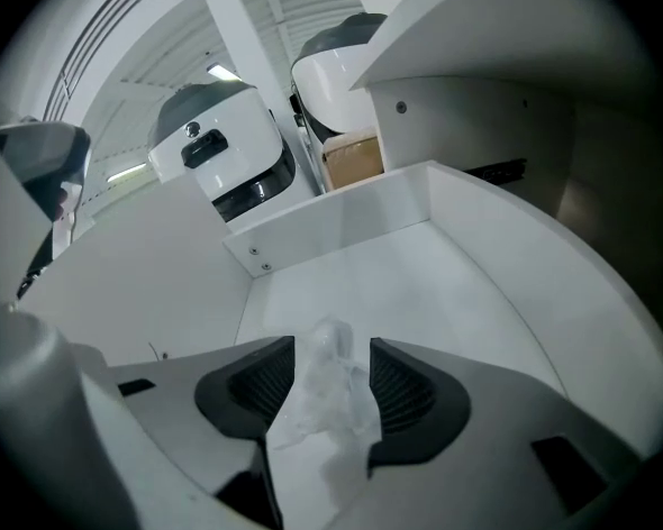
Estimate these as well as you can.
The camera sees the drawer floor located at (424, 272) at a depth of 6.6 in.
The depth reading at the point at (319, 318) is 7.0 in.
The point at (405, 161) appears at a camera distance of 7.4 in.
